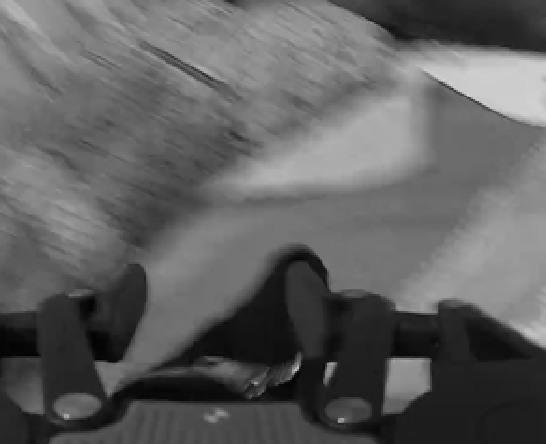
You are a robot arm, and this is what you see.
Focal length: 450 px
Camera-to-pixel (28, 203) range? Approx. 54.6 cm
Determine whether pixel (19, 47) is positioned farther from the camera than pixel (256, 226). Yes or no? Yes
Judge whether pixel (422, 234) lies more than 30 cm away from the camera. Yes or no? Yes
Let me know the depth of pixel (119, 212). Approx. 54.4 cm
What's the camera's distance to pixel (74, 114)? Approx. 63.9 cm
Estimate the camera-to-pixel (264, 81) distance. Approx. 56.3 cm
